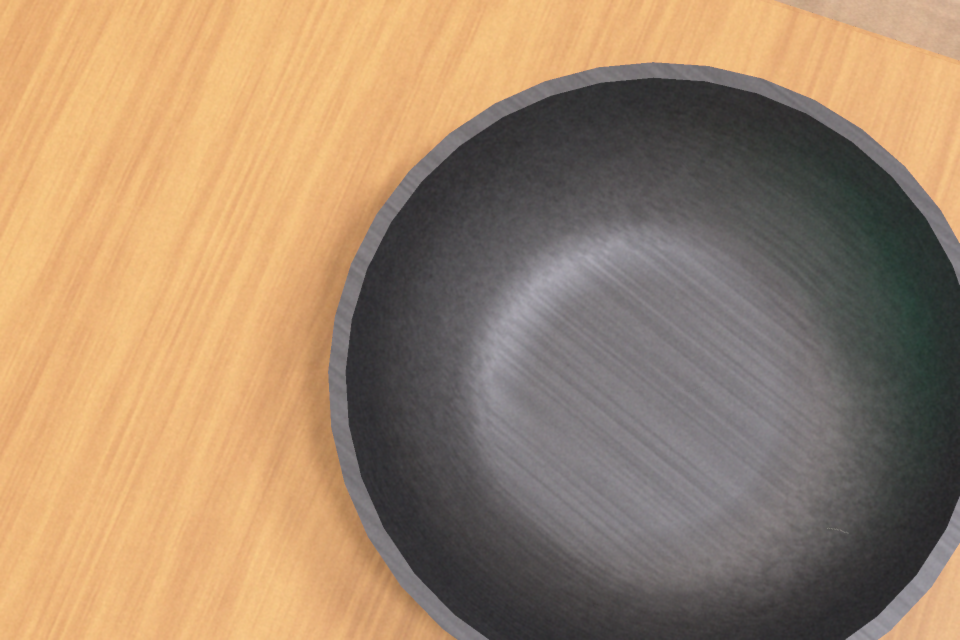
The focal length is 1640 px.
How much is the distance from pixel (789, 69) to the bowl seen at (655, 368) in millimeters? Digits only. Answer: 68
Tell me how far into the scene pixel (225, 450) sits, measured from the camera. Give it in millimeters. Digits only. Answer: 311
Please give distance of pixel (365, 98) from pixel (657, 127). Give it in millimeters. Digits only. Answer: 62
